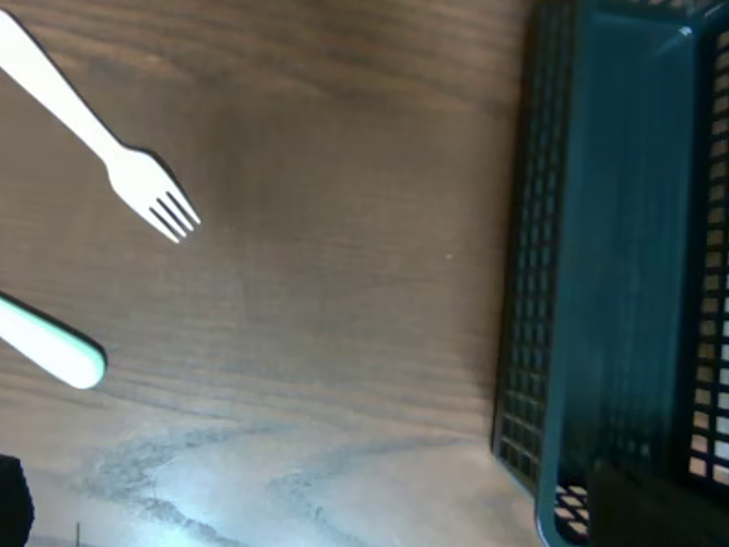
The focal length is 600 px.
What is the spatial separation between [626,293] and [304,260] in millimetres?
183

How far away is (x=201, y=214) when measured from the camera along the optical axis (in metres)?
0.31

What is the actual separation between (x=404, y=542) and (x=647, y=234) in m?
0.22

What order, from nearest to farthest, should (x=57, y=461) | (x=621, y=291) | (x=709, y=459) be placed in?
(x=57, y=461)
(x=709, y=459)
(x=621, y=291)

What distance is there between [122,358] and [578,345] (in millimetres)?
250

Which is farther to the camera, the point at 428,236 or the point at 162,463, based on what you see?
the point at 428,236

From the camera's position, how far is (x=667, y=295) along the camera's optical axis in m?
0.36

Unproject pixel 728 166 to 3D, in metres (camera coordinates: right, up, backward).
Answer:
(0.191, 0.057, -0.337)

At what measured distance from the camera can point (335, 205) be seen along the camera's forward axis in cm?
32.9

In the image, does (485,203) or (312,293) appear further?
(485,203)

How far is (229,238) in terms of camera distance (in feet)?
1.04

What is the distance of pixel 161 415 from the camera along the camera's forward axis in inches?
12.00

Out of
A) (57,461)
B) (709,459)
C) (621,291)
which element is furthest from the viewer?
(621,291)

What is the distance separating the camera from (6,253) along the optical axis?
0.965 feet

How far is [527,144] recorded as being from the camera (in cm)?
32.9

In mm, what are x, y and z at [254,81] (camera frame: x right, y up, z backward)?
(-61, 105, -324)

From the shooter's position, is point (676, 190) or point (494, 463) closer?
point (494, 463)

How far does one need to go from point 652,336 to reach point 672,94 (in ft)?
0.46

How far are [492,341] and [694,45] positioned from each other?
0.21 meters

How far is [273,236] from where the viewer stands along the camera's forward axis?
1.053ft

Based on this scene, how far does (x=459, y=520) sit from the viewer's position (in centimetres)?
33.1

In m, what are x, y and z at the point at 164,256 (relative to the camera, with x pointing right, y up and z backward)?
(-0.107, 0.009, -0.310)

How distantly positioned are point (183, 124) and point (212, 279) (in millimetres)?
85
